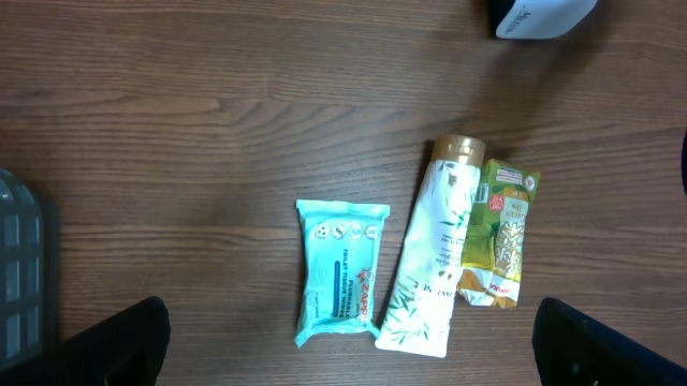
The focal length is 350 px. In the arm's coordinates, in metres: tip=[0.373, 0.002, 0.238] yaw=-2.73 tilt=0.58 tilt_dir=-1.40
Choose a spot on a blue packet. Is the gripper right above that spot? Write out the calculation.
Blue packet: at (341, 225)
Spot straight below the gripper: (306, 256)
Gap right in the image ≈ 0.032 m
Gap up in the image ≈ 0.029 m
Image right, in the arm's axes = (cos(yaw), sin(yaw)) = (cos(-2.73), sin(-2.73)) = (-0.916, -0.400)
Image up, in the arm's axes = (-sin(yaw), cos(yaw)) = (0.400, -0.916)
Move = gap right * image right + gap up * image up = 0.032 * (-0.916, -0.400) + 0.029 * (0.400, -0.916) = (-0.018, -0.039) m
Target = tip + move = (0.373, 0.002) + (-0.018, -0.039) = (0.355, -0.037) m
Length of the move = sqrt((-0.018)^2 + (-0.039)^2) = 0.043 m
Lined up (within 0.02 m)? 0.043 >= 0.02, so no
